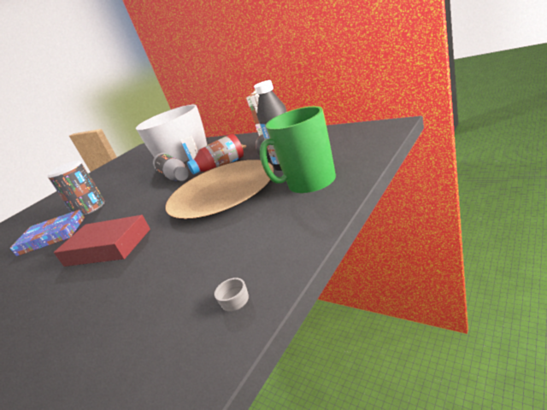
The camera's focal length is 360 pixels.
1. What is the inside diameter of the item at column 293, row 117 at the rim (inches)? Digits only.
3.3
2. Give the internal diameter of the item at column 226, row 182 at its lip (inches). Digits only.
8.2
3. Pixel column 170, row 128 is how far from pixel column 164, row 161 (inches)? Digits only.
4.4
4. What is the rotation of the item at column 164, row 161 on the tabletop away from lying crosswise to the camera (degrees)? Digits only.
57
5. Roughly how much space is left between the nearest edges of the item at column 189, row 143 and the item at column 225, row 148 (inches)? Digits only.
3.7
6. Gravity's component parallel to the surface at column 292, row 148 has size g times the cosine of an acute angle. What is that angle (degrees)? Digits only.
2
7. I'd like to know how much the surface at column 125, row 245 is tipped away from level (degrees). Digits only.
90
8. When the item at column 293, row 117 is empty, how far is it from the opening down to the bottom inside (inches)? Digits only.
4.3
